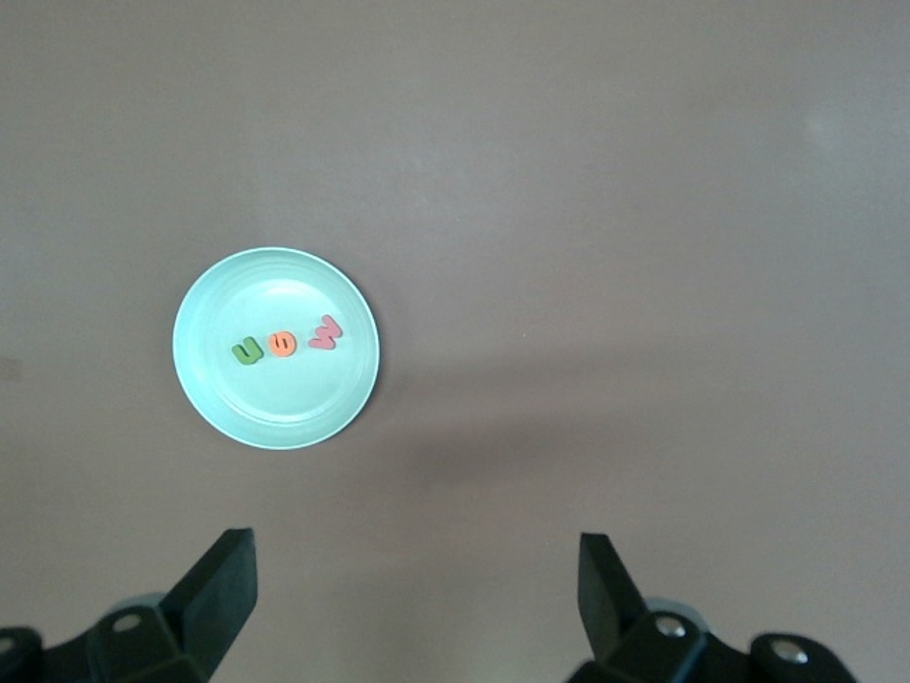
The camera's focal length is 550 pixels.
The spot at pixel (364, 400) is 24 mm above the table.
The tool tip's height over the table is 399 mm.
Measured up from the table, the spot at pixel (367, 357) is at 15 mm.
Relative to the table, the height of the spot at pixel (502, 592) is 0 mm.
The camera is 553 mm above the table.
